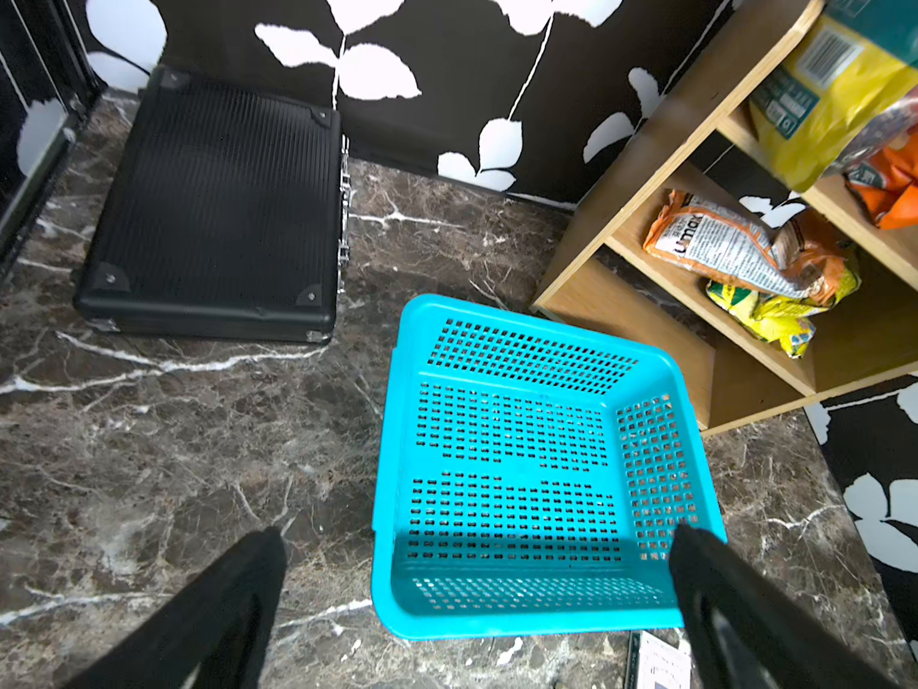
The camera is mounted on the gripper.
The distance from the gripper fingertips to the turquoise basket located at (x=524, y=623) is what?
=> Roughly 25.8 cm.
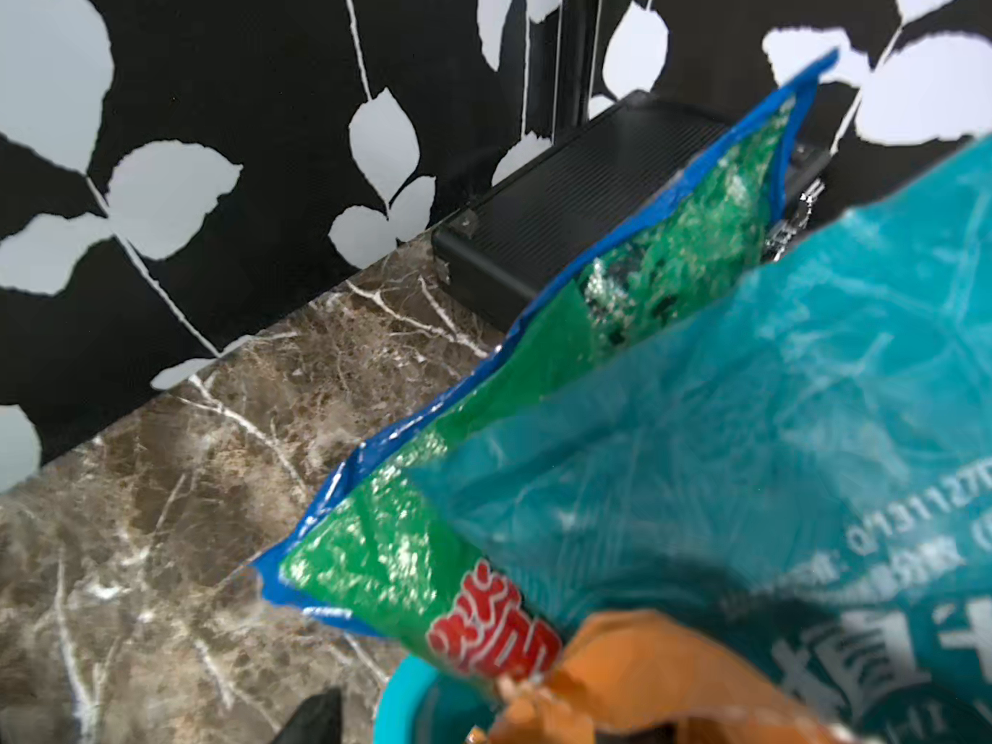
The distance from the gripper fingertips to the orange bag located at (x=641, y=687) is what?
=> Roughly 4.0 cm.
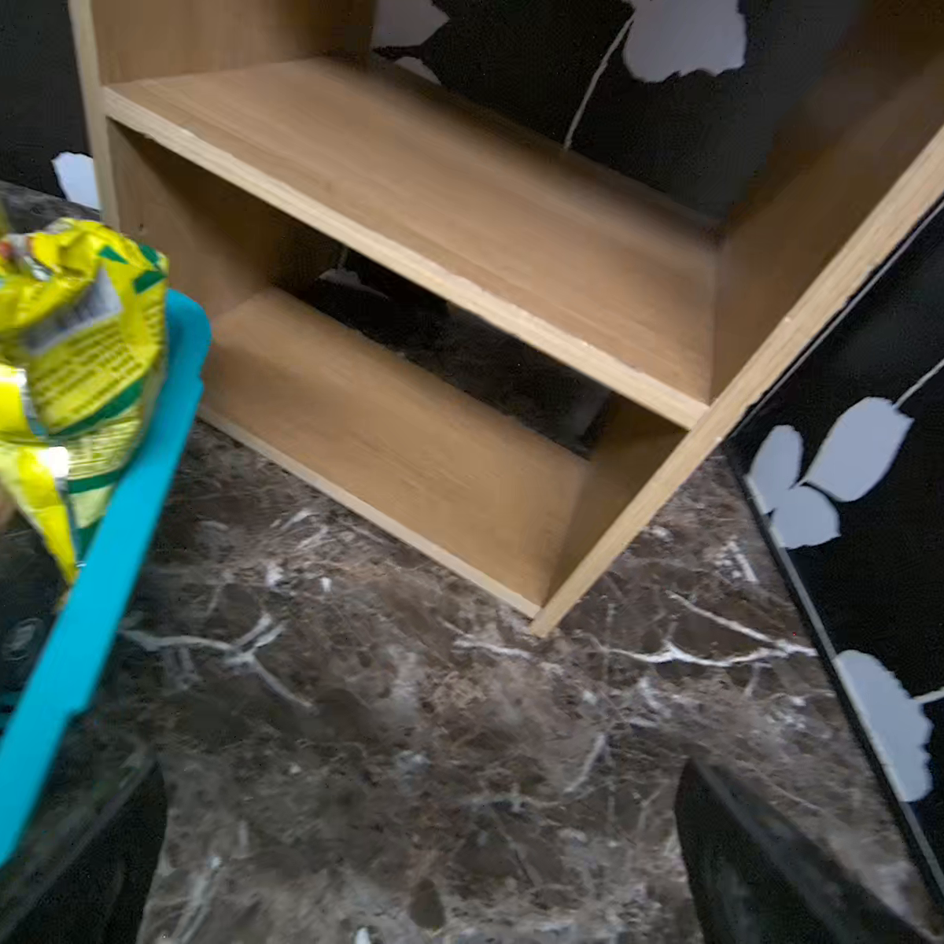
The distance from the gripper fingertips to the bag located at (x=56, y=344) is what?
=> Roughly 15.1 cm.
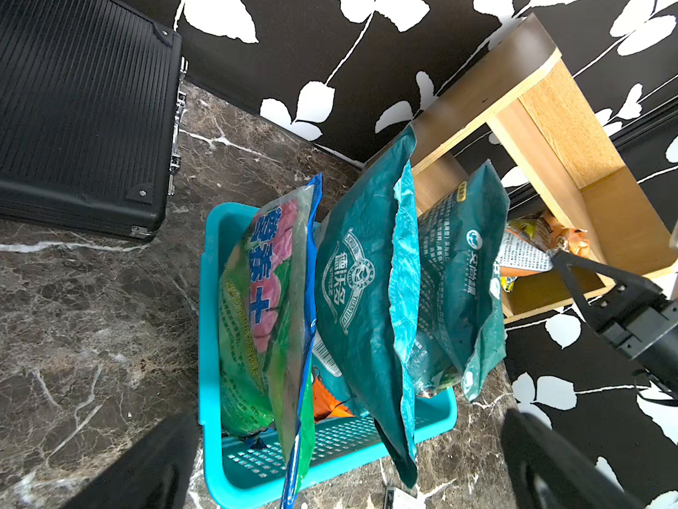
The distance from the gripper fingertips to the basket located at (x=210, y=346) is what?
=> Roughly 21.0 cm.
